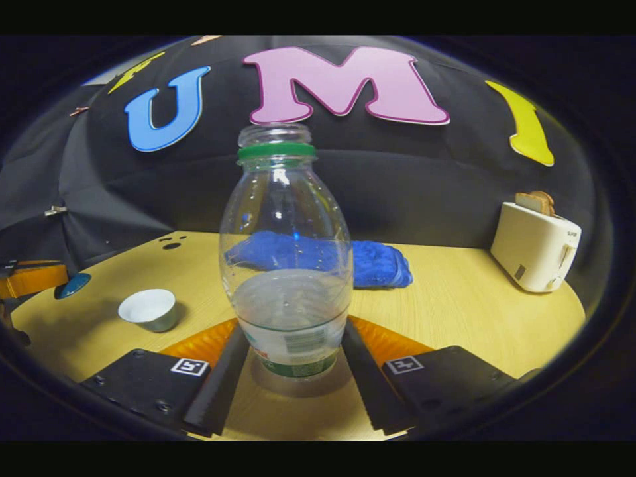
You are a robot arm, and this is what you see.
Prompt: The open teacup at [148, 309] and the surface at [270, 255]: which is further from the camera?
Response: The open teacup at [148, 309].

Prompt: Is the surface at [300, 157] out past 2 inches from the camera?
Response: Yes.

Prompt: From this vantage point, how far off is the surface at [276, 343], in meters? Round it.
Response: Roughly 0.09 meters.

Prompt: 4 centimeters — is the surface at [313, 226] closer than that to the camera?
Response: No.

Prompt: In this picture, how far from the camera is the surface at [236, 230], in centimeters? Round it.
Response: Roughly 8 centimeters.

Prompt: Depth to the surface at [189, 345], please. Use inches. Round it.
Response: Roughly 3 inches.

